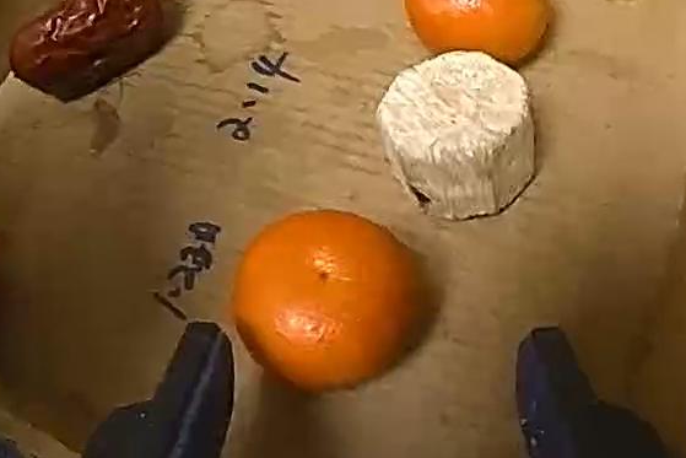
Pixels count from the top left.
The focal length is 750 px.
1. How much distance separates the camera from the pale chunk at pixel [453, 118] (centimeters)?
14.6 centimeters.
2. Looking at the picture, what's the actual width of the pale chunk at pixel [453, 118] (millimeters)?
29 millimeters.
